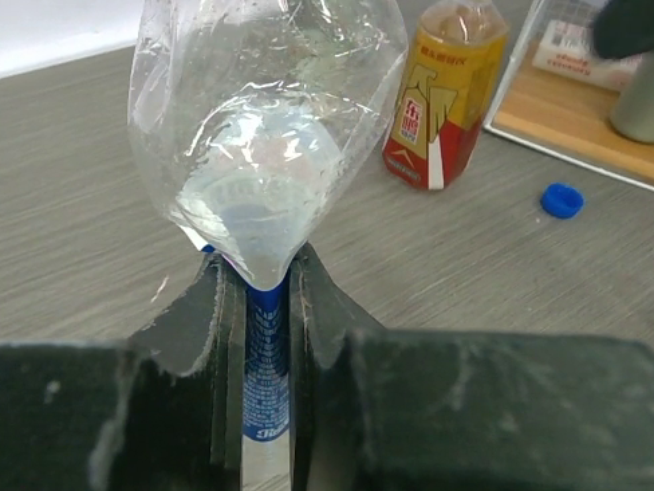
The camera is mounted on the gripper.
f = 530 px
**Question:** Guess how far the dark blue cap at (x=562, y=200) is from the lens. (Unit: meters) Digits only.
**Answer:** 0.439

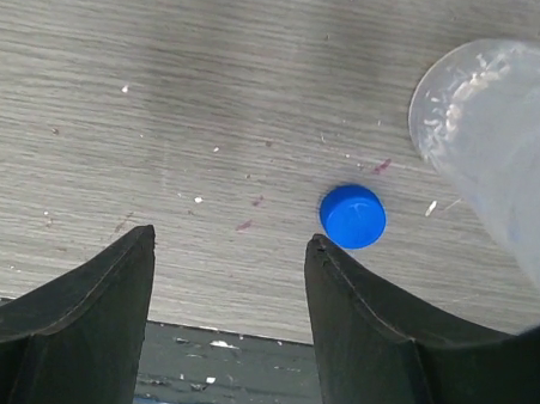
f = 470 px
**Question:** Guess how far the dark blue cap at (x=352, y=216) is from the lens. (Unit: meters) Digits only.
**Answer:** 0.223

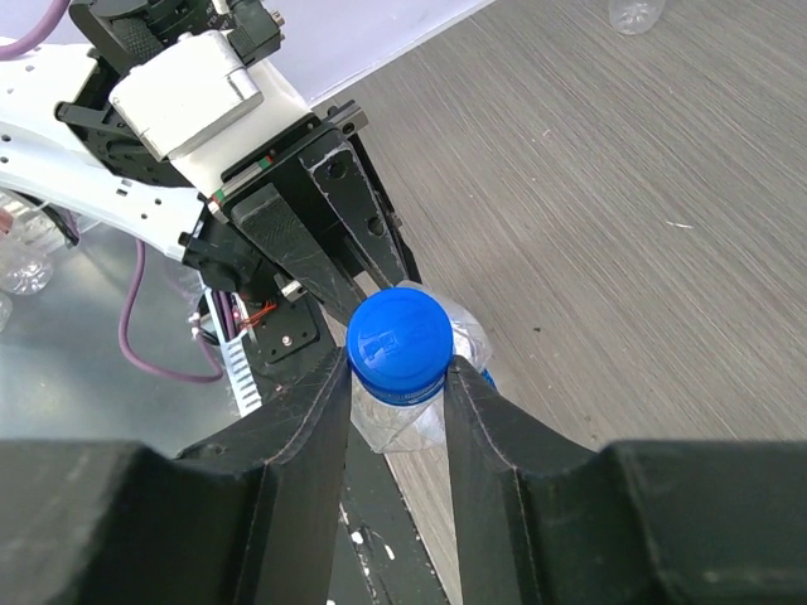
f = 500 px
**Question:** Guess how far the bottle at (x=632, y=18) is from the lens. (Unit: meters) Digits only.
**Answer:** 0.588

